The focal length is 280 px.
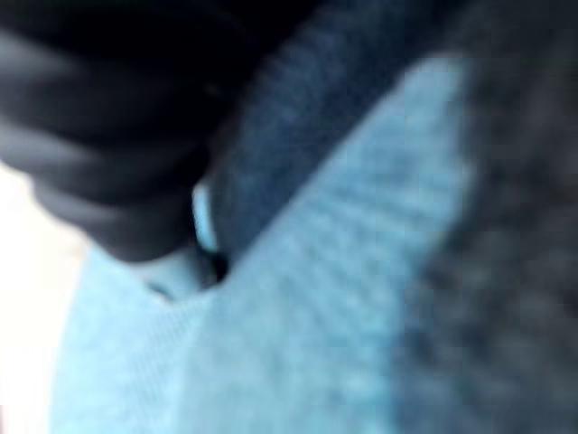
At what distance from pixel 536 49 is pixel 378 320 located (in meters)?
0.084

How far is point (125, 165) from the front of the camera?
7.4 cm

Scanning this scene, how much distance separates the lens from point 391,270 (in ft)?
0.263

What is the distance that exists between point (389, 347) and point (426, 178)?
48 millimetres

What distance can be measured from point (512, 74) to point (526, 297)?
0.197 ft

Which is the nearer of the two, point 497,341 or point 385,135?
point 497,341

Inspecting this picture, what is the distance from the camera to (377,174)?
92 millimetres

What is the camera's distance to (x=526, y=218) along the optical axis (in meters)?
0.066

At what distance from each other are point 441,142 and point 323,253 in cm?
4.7

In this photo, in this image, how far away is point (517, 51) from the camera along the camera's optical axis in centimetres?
7.8

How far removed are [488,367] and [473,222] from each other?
0.111 ft

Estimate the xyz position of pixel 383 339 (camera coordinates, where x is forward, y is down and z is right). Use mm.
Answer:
(74, 28, 28)

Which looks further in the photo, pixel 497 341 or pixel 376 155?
pixel 376 155

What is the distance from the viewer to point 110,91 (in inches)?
2.87

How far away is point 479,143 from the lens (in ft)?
0.251

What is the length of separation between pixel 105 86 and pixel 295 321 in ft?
0.274

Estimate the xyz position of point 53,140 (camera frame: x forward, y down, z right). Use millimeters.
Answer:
(78, -25, -61)

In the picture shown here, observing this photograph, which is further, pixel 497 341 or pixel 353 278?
pixel 353 278

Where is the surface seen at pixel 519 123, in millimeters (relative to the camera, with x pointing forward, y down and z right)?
(72, -27, 62)

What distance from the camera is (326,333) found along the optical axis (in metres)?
0.083

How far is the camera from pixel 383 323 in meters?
0.076
